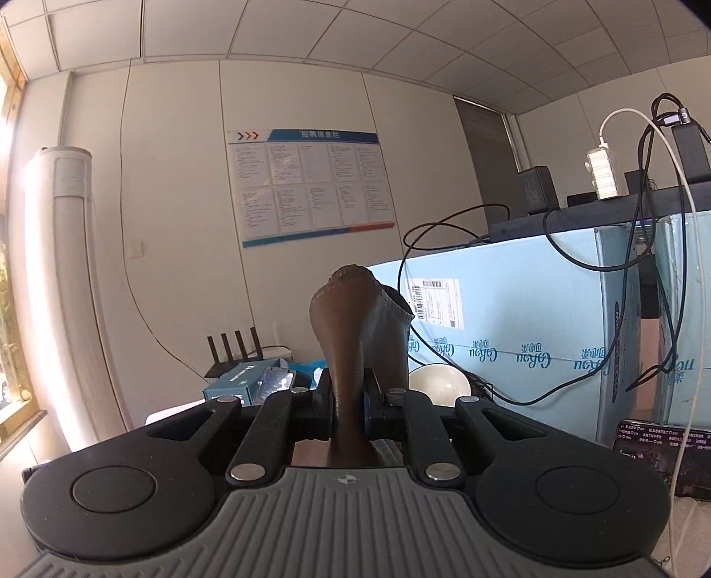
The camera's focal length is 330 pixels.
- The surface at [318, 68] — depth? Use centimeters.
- The surface at [318, 68] sits about 218.4 centimeters away.
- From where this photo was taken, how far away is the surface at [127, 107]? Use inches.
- Its depth is about 58.3 inches.
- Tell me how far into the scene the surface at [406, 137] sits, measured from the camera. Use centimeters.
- The surface at [406, 137] sits about 260.8 centimeters away.
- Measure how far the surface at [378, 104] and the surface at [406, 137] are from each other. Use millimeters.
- Best guess: 378 millimeters.
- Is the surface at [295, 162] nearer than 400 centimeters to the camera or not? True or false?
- true
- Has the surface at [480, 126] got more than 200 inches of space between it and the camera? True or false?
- false
